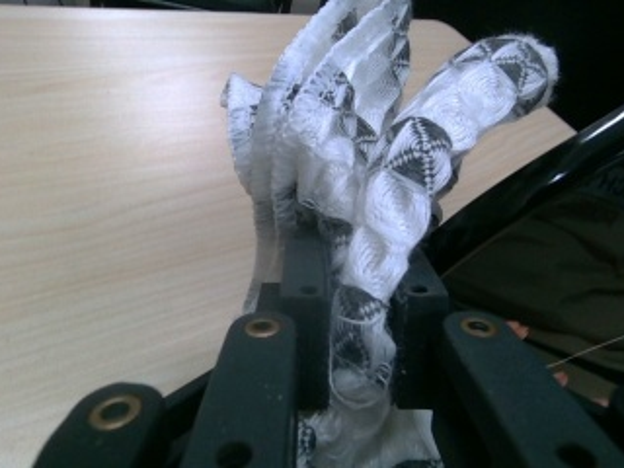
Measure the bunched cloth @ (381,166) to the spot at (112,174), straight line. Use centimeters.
22.6 centimetres
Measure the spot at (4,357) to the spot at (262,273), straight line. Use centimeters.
14.7 centimetres
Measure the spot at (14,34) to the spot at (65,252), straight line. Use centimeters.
21.2 centimetres
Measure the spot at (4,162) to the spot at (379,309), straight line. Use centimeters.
25.9 centimetres
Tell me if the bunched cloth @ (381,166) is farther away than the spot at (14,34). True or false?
false
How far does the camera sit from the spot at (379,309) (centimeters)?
It's roughly 8.1 centimetres from the lens.
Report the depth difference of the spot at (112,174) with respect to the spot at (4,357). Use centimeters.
Roughly 8.0 centimetres farther from the camera.
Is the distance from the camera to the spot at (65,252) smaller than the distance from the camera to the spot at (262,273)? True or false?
false
